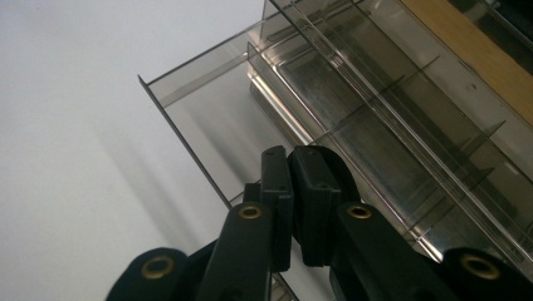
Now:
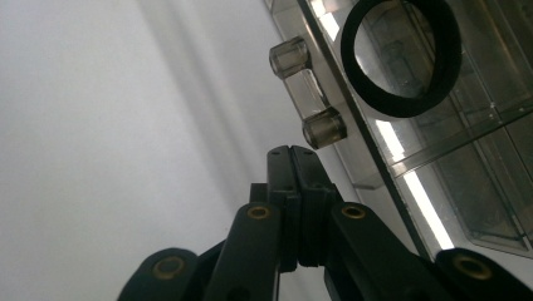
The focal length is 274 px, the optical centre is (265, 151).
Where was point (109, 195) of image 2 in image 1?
out of view
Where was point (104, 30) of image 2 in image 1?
[103, 210]
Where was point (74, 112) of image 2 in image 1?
[85, 286]
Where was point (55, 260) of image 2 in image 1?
out of view
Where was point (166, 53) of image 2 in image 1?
[154, 217]
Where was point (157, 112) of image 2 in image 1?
hidden
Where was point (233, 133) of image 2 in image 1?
hidden
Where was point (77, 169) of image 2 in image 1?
out of view
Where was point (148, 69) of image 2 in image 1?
[142, 234]
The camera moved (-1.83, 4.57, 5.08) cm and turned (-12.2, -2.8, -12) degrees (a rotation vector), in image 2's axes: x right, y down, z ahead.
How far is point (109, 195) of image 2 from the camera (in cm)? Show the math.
Same point in image 1: out of view, so can't triangulate
Estimated depth ≈ 14.8 cm
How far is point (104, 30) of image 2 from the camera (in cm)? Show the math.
Same point in image 1: (103, 210)
Lens distortion: small
Corrected for the turn = (103, 210) rotated by (12.2, 2.8, 12) degrees = (120, 118)
Disparity in y = 118 - 30 = 88 px
Pixels from centre = 118 - 151 = -33 px
Depth = (focal length · move down - pixels from centre · move ahead) / disparity = (274 · 4.57 - (-33) · 5.08) / 88 = (1252.18 - (-167.64)) / 88 = 1419.82 / 88 = 16.1 cm
